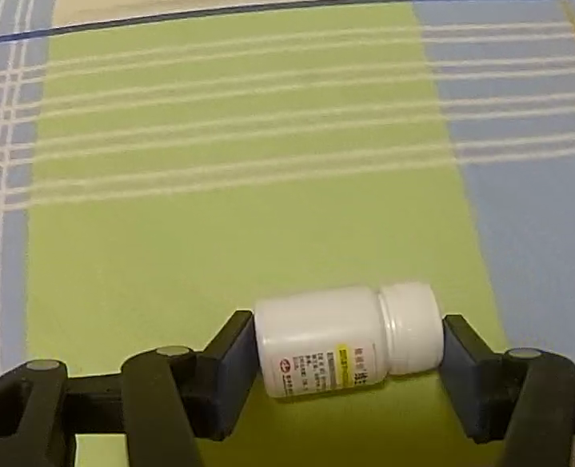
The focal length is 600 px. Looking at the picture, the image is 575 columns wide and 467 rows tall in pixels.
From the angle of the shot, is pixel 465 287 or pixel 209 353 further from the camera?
pixel 465 287

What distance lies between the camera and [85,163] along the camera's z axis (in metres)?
0.20

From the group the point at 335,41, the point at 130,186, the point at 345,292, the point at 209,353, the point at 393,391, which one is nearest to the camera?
the point at 209,353

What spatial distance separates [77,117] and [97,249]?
5.1cm

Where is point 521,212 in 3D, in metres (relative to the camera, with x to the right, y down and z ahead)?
(0.079, -0.007, 0.192)

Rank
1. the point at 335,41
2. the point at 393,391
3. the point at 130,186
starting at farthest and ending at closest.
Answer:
the point at 335,41 > the point at 130,186 > the point at 393,391

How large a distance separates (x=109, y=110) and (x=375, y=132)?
0.10m

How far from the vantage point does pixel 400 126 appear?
204mm

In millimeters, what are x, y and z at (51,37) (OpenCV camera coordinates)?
(-96, -76, 217)

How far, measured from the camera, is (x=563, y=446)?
0.07 metres

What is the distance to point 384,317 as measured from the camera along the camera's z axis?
5.76 inches

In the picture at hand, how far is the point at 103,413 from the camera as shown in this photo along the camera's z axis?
3.89 inches

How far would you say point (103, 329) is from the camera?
0.586ft

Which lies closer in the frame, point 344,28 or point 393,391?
point 393,391

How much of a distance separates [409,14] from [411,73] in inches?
1.12

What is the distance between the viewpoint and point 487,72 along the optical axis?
0.21m

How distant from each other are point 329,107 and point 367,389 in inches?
3.83

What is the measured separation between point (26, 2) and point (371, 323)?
0.19 m

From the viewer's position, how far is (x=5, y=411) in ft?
0.29

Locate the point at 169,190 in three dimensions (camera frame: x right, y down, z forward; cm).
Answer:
(-3.9, -1.4, 19.6)

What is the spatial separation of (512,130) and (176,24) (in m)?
0.13

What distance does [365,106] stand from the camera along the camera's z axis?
0.678 ft
